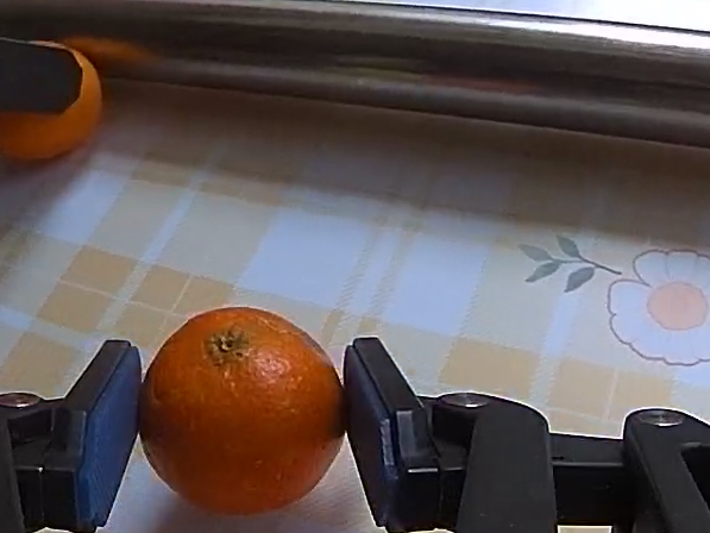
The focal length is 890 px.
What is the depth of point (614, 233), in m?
0.190
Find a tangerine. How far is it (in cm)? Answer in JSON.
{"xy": [239, 402], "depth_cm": 12.9}
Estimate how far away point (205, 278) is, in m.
0.218
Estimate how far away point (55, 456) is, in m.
0.097
